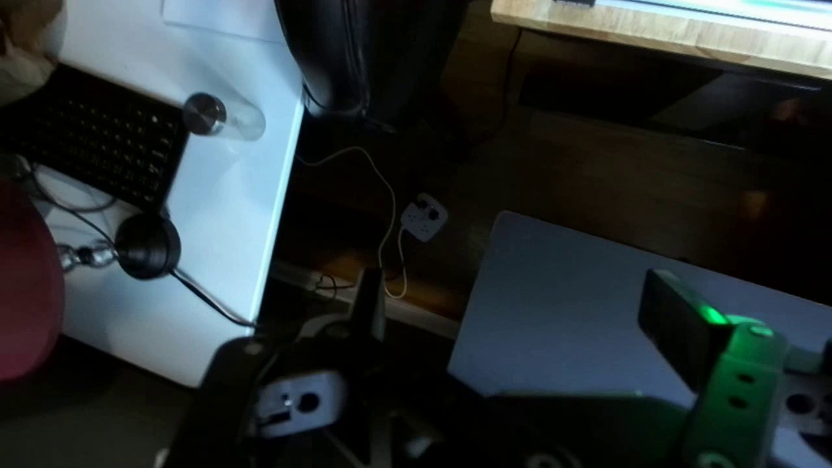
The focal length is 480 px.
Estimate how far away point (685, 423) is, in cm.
7.8
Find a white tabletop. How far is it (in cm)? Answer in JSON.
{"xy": [228, 215], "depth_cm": 56.3}
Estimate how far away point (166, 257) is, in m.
0.555
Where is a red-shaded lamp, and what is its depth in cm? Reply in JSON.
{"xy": [26, 280], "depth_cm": 39.2}
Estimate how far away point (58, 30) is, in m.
0.574
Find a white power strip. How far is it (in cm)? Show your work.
Location: (425, 218)
Edges: (409, 233), (438, 201)
Apparent span = sqrt((438 - 409)^2 + (233 - 201)^2) = 43 px
Actual span ≈ 11.2 cm
Distance from the camera = focal length * actual span / apparent span = 480 * 11.2 / 43 = 125.0 cm
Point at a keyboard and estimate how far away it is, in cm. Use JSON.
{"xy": [97, 136], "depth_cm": 56.8}
